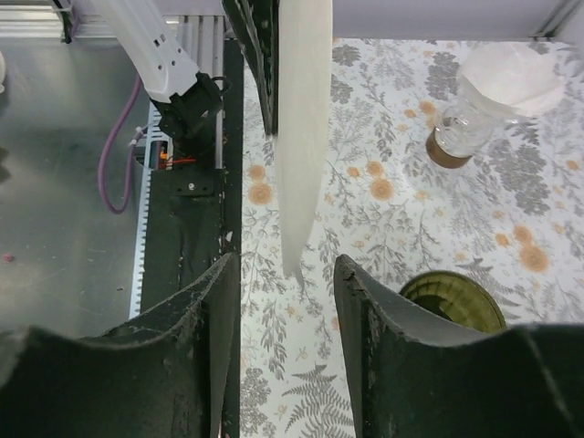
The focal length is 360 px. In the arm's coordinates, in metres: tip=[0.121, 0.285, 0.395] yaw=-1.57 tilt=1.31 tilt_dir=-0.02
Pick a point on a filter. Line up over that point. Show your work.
Filter: at (513, 78)
Where the gripper would land: (266, 345)
Gap right in the image ~ 0.275 m
Gap up in the image ~ 0.268 m
Image right, in the arm's axes = (cos(yaw), sin(yaw)) = (cos(-1.57), sin(-1.57)) = (0.001, -1.000)
Image up, in the arm's axes = (-sin(yaw), cos(yaw)) = (1.000, 0.001)
Move = gap right * image right + gap up * image up = 0.275 * (0.001, -1.000) + 0.268 * (1.000, 0.001) = (0.268, -0.275) m
Target = tip + move = (0.121, 0.285) + (0.268, -0.275) = (0.389, 0.010) m
Length of the move = sqrt(0.268**2 + (-0.275)**2) = 0.384 m
Lined up to begin with (within 0.02 m)? 0.384 >= 0.02, so no
